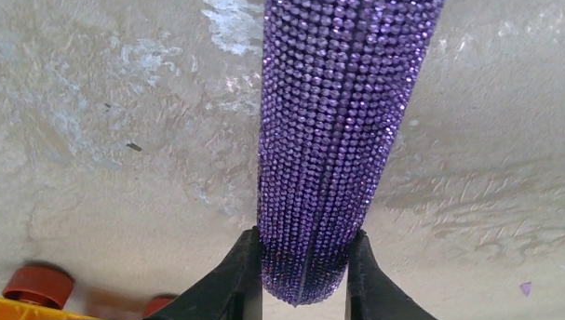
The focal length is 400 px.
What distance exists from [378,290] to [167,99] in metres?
0.09

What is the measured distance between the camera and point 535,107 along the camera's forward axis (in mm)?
124

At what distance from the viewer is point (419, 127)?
0.442 ft

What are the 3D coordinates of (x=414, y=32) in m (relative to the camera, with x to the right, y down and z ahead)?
(0.026, -0.025, 0.075)

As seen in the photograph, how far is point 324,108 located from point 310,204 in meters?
0.03

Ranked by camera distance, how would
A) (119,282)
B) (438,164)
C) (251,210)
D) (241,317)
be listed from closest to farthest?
(241,317)
(438,164)
(251,210)
(119,282)

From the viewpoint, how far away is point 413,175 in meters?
0.15

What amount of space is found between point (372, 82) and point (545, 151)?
0.313ft

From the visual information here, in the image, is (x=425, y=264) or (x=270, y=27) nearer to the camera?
(x=270, y=27)

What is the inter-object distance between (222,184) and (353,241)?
0.210ft

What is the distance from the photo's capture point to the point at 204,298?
0.277ft

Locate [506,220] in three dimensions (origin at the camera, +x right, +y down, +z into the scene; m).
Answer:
(0.096, 0.026, 0.160)

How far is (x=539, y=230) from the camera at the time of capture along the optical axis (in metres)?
0.16

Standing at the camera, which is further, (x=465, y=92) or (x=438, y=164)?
(x=438, y=164)

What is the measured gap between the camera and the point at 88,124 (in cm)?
14.8

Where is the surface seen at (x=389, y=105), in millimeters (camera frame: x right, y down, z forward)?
(24, -12, 86)

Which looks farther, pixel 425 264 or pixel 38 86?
pixel 425 264

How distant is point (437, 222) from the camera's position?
0.541ft

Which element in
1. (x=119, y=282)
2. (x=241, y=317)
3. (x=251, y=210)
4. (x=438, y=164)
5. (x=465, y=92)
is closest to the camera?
(x=241, y=317)

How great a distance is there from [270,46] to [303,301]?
3.42 inches

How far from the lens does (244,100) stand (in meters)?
0.14

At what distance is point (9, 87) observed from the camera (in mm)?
141

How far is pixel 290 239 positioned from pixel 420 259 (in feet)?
0.31
